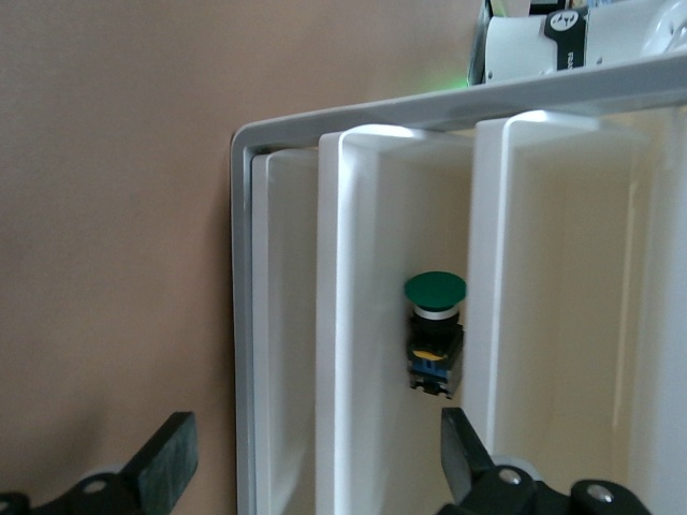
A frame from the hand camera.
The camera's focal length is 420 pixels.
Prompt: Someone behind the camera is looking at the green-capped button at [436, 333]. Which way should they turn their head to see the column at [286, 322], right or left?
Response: left

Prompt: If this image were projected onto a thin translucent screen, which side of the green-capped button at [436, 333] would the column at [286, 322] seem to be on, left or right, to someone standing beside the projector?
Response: left

